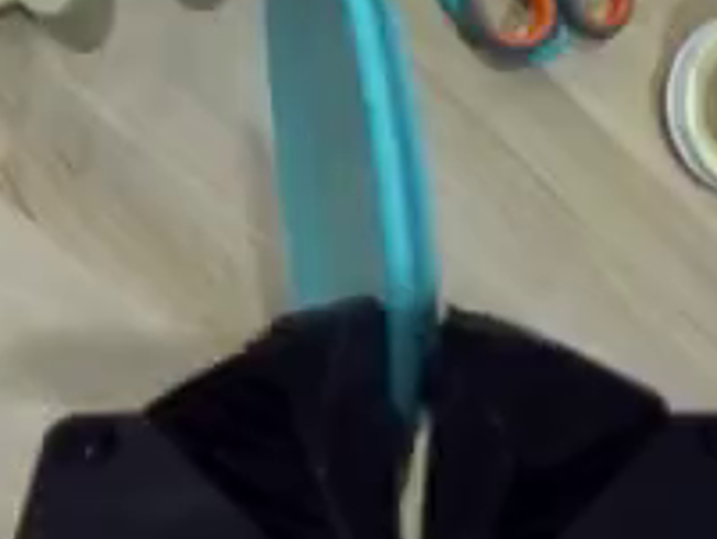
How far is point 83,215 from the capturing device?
48.6 cm

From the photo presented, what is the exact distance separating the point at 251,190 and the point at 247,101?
35 mm

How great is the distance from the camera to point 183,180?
1.634ft

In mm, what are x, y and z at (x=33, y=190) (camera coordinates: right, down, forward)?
(-118, -29, 481)

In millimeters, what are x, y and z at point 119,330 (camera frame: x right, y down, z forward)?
(-88, 22, 489)

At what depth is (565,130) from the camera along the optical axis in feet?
1.81

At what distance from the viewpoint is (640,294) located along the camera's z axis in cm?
56.1

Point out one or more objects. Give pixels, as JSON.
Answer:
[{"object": "turquoise plate", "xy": [340, 108]}]

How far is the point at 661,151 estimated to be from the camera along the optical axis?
1.857 feet

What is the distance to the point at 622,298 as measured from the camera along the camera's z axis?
1.832 ft

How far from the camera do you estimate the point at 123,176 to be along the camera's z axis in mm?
491

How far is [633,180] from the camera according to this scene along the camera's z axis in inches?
22.11
